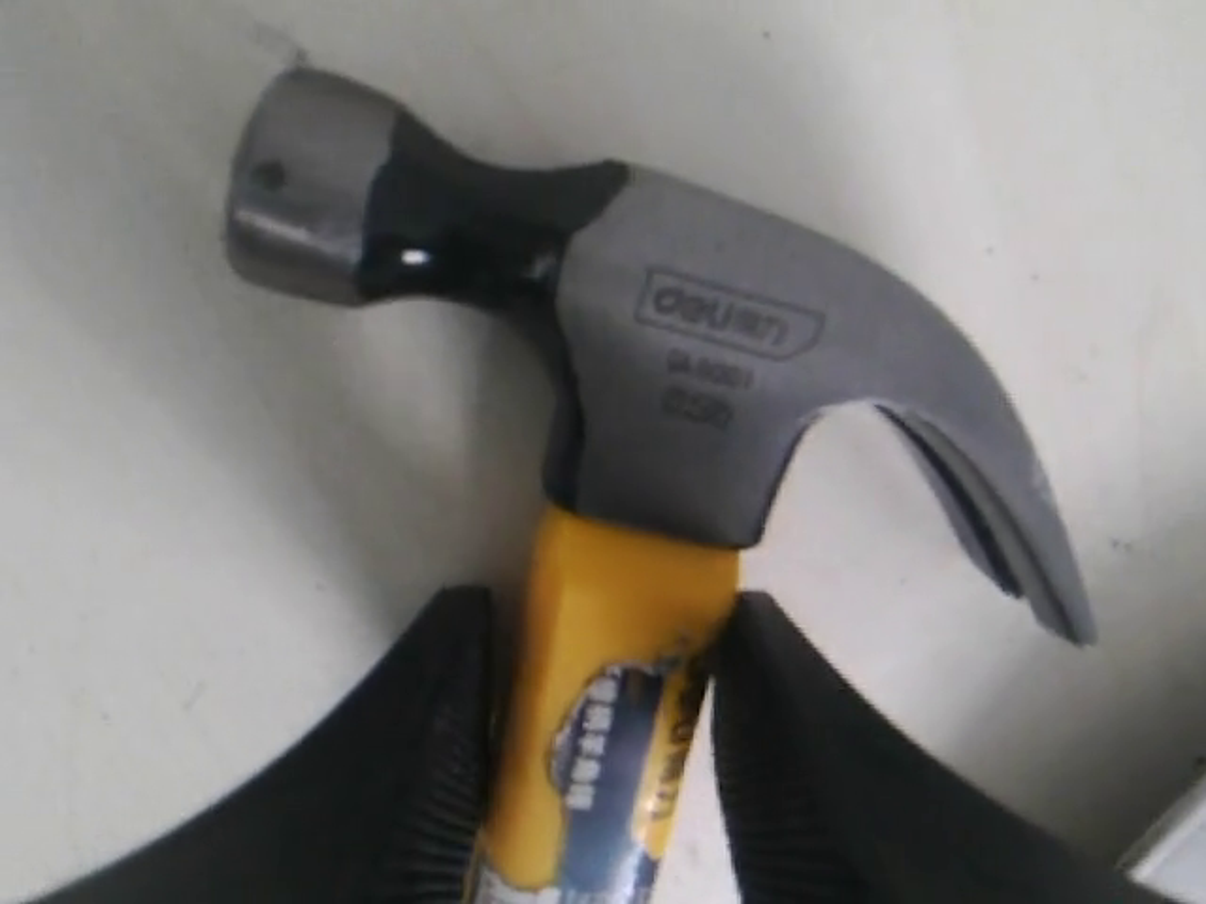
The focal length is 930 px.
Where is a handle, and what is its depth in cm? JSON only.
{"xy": [626, 607], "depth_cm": 10.1}
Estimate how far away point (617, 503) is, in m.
0.10
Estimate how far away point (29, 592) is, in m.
0.11
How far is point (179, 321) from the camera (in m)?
0.11
